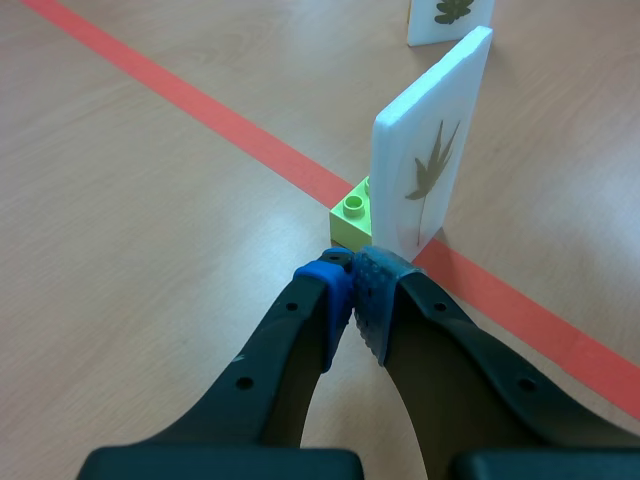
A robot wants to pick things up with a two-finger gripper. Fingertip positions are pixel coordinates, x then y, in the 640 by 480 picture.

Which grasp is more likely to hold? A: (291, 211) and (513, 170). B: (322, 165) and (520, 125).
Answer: B

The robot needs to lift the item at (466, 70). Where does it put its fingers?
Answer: [[351, 126], [503, 180]]

